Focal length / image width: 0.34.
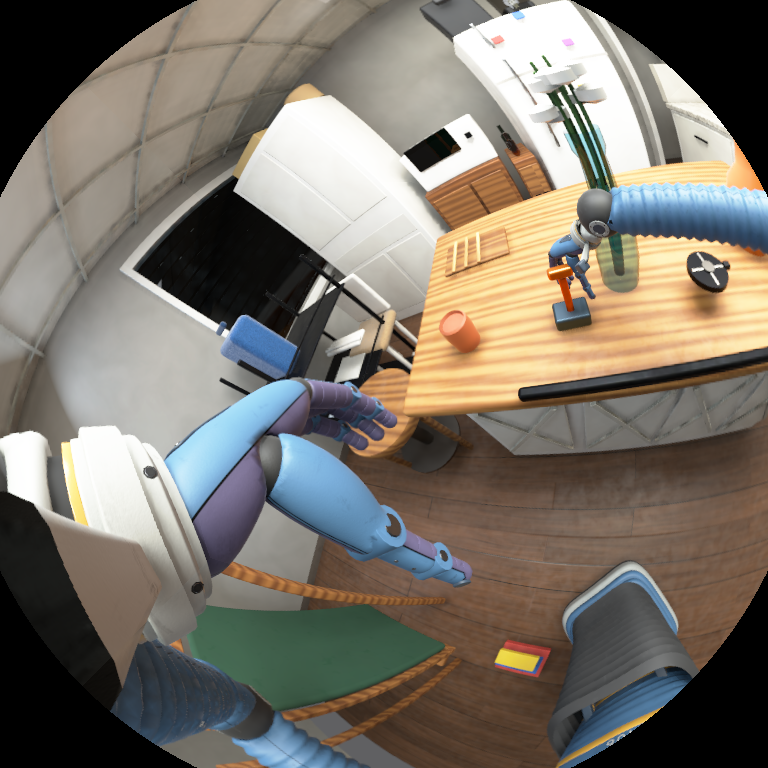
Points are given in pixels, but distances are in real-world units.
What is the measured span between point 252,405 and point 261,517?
6.650 feet

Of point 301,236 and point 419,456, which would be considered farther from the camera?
point 301,236

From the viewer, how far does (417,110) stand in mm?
1433

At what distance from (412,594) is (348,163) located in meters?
2.79

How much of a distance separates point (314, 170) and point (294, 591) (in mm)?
2234

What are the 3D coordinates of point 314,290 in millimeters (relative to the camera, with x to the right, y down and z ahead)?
(-644, -866, 2219)

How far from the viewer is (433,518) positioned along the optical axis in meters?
1.43

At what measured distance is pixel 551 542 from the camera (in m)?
0.91

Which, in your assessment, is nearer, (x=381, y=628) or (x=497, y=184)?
(x=381, y=628)

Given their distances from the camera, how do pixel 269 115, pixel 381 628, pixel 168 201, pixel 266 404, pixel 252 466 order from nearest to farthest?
pixel 252 466 → pixel 266 404 → pixel 381 628 → pixel 168 201 → pixel 269 115

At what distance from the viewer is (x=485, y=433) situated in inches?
58.15

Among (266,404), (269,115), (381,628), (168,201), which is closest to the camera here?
(266,404)

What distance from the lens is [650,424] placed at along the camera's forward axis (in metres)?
0.55

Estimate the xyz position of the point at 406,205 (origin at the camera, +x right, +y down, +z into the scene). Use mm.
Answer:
(159, -1260, 1511)

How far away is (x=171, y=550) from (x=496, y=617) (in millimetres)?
1563

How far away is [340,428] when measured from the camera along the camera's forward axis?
0.699ft

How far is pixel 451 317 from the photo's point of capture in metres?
0.68

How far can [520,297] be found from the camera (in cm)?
65.1

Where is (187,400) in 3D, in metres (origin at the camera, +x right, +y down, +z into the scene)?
(-1.323, 0.111, 1.380)

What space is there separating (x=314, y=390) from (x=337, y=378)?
5.897ft

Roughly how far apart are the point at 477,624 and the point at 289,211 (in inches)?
120.60

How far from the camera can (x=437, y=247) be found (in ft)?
3.63
